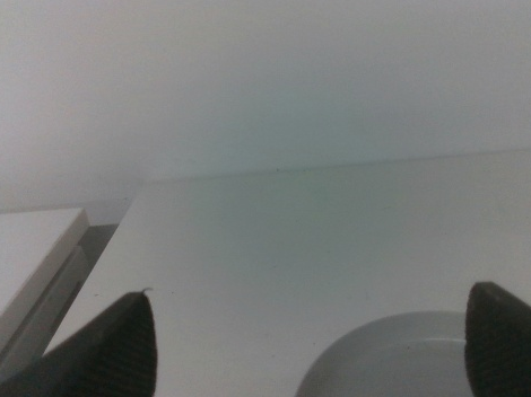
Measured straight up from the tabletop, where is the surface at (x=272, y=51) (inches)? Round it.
6 in.

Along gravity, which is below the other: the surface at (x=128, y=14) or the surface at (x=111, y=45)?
The surface at (x=111, y=45).

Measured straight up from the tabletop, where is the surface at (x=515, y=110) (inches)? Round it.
2 in.

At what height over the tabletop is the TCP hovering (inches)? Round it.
7 in.

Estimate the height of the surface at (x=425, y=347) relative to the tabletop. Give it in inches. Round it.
0 in.

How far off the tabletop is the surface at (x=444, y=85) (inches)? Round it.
4 in.

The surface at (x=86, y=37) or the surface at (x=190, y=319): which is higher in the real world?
The surface at (x=86, y=37).

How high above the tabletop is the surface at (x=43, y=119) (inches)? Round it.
4 in.

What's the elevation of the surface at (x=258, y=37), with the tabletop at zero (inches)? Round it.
7 in.

